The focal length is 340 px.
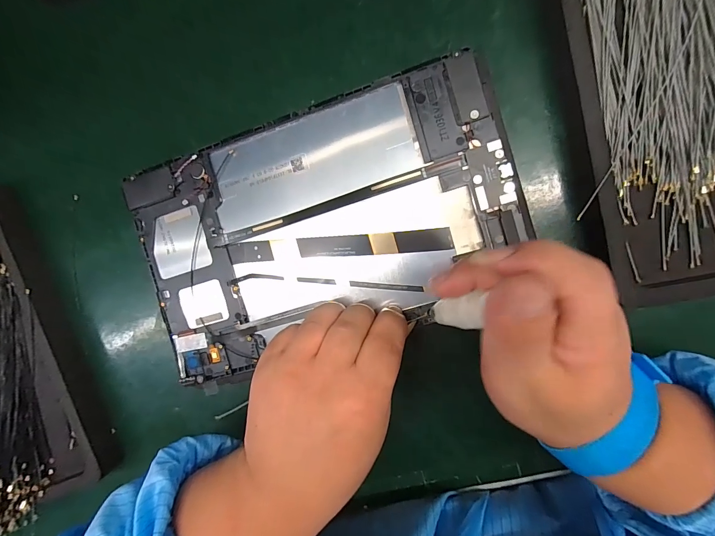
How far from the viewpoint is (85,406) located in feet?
0.86

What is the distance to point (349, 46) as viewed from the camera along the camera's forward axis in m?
0.23

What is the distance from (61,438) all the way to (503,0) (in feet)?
1.47

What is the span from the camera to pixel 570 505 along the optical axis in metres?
0.21

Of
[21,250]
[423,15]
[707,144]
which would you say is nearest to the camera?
[707,144]

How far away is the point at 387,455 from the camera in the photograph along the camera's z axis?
0.29m

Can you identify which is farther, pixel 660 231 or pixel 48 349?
pixel 48 349

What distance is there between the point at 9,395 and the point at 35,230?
13.2 centimetres

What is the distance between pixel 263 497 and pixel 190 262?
14.7cm

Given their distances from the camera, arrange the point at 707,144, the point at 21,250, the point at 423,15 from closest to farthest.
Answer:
the point at 707,144, the point at 423,15, the point at 21,250

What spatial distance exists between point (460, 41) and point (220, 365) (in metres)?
0.27

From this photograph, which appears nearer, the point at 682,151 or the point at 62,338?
the point at 682,151

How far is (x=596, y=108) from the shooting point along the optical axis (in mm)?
194

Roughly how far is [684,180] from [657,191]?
12mm

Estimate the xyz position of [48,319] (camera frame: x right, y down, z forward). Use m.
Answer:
(-0.234, 0.039, 0.258)

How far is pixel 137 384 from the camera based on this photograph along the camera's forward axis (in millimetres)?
272

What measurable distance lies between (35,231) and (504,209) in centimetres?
33.7

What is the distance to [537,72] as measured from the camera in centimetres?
21.3

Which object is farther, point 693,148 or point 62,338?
point 62,338

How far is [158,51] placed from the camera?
0.831 ft

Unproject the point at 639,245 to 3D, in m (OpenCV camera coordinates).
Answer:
(0.167, -0.014, 0.201)

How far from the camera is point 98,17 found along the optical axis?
0.762ft

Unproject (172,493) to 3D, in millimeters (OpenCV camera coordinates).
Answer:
(-95, 116, 174)
